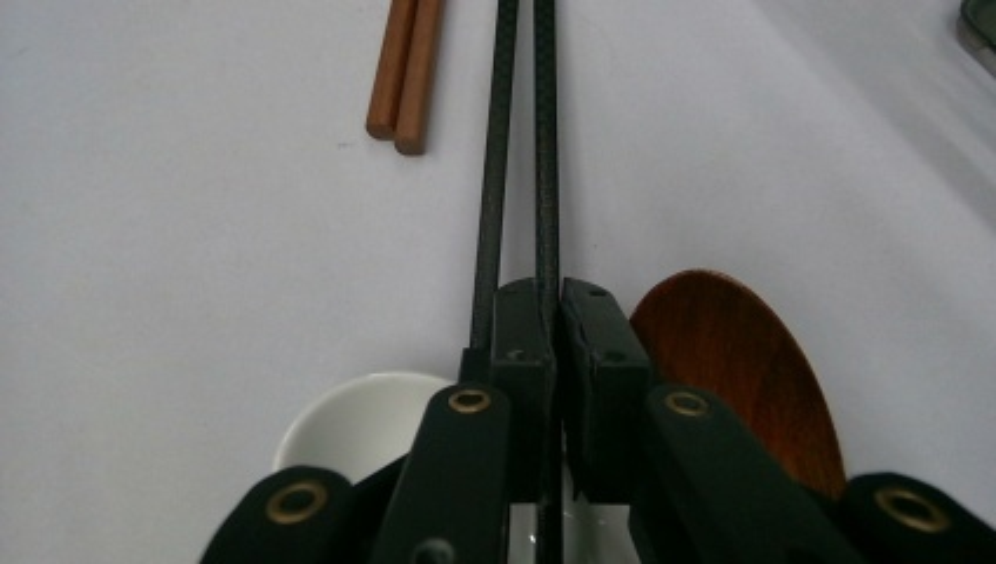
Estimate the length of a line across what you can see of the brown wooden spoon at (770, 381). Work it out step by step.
Physical span ≈ 4.2 cm
Edge pixels: (652, 290), (835, 432)
Span in the image = √((835 - 652)² + (432 - 290)²) = 232 px
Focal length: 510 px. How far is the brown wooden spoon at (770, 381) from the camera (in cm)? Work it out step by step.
Distance from the camera = focal length × physical span / span in the image = 510 × 4.2 / 232 = 9.2 cm
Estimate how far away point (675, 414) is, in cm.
6.2
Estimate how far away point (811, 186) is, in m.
0.123
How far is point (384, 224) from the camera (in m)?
0.129
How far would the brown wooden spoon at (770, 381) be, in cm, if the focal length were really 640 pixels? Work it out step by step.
Distance from the camera = focal length × physical span / span in the image = 640 × 4.2 / 232 = 11.6 cm
